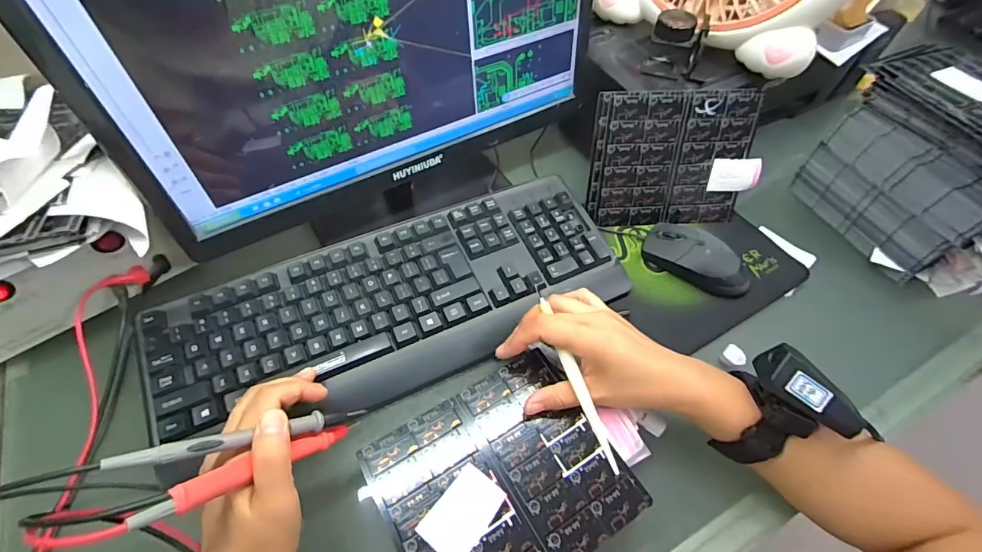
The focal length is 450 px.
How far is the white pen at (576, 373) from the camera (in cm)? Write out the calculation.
Edge pixels: (538, 294), (619, 474)
Physical size across the view ≈ 15.1 cm
Size in pixels = √((619 − 538)² + (474 − 294)²) = 197 px
Depth = focal length × physical size / size in pixels = 450 × 15.1 / 197 = 34.5 cm
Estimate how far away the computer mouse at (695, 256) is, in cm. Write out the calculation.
Edge pixels: (644, 237), (750, 280)
Physical size across the view ≈ 12.4 cm
Size in pixels = √((750 − 644)² + (280 − 237)²) = 114 px
Depth = focal length × physical size / size in pixels = 450 × 12.4 / 114 = 48.9 cm
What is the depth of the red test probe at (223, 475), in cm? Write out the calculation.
Edge pixels: (125, 524), (342, 426)
Physical size across the view ≈ 14.3 cm
Size in pixels = √((342 − 125)² + (524 − 426)²) = 238 px
Depth = focal length × physical size / size in pixels = 450 × 14.3 / 238 = 27.0 cm
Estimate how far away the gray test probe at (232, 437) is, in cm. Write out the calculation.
Edge pixels: (99, 469), (368, 410)
Physical size across the view ≈ 16.8 cm
Size in pixels = √((368 − 99)² + (469 − 410)²) = 275 px
Depth = focal length × physical size / size in pixels = 450 × 16.8 / 275 = 27.5 cm
